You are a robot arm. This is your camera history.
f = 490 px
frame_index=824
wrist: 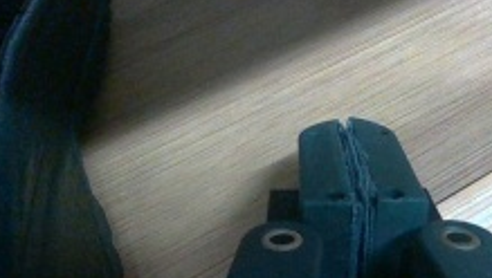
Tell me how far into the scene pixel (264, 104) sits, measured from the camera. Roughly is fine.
0.13 meters

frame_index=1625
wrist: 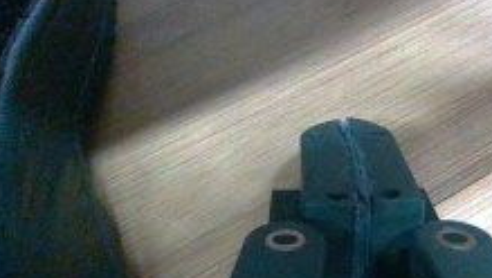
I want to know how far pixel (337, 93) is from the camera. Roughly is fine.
0.13 meters

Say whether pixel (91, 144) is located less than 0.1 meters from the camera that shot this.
no

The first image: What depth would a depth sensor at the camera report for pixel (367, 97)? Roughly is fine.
0.13 meters

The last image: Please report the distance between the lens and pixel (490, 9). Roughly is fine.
0.14 meters

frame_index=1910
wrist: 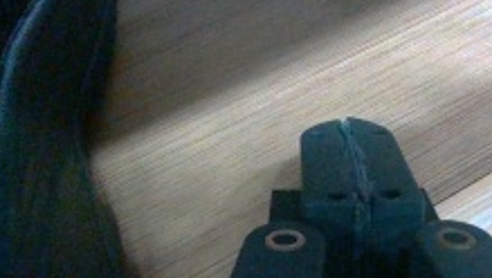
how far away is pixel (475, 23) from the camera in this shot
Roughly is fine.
0.13 meters

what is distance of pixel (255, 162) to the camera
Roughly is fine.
0.12 meters

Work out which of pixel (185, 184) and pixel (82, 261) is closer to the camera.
pixel (82, 261)

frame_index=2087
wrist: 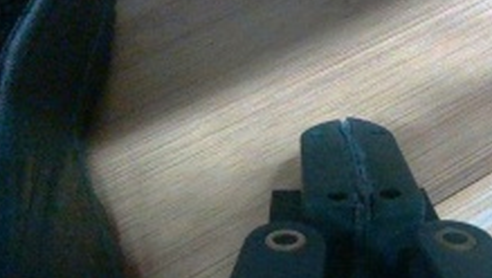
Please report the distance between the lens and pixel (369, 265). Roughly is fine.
0.08 meters

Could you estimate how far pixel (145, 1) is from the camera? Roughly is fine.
0.17 meters

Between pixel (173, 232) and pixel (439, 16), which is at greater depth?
pixel (439, 16)

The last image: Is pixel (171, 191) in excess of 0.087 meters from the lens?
yes

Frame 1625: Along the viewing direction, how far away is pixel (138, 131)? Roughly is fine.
0.14 meters

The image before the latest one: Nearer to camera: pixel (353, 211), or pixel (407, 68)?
pixel (353, 211)

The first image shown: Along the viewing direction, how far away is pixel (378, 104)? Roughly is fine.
0.13 meters

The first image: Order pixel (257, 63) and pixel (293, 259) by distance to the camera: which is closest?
pixel (293, 259)

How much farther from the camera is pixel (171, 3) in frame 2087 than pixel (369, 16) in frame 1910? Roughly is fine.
0.02 meters

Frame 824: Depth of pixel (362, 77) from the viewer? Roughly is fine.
0.13 meters

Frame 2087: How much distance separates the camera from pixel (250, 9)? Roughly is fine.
0.16 meters

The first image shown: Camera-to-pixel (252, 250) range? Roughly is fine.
0.07 meters

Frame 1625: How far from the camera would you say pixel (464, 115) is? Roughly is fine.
0.12 meters

